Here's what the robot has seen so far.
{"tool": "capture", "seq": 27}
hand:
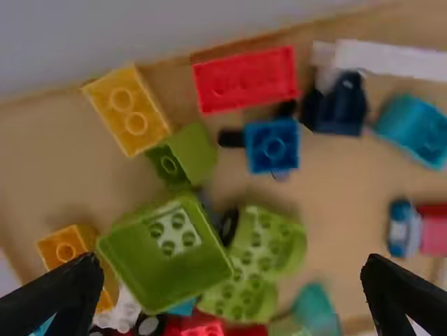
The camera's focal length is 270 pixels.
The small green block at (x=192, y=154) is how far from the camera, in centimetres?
17.6 cm.
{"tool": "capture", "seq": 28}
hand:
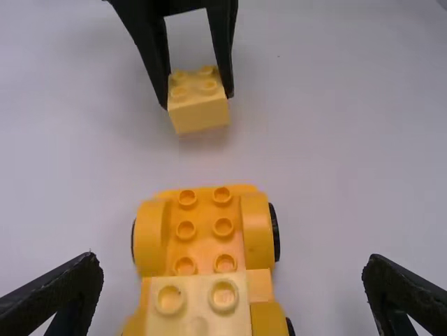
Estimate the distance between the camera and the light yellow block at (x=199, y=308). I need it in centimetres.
8.3 cm.
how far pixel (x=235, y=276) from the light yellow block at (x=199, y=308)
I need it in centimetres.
1.5 cm.
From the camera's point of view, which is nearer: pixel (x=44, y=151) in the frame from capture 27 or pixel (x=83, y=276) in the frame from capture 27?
Pixel (x=83, y=276) in the frame from capture 27.
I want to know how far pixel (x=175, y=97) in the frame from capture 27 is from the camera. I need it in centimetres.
18.6 cm.
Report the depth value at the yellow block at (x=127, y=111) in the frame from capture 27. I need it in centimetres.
16.5 cm.
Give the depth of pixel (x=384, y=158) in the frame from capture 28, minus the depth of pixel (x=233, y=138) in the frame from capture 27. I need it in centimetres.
-2.6 cm.
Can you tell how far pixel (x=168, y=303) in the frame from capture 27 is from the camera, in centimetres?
18.0 cm.
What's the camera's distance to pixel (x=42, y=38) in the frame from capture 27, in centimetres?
17.0 cm.
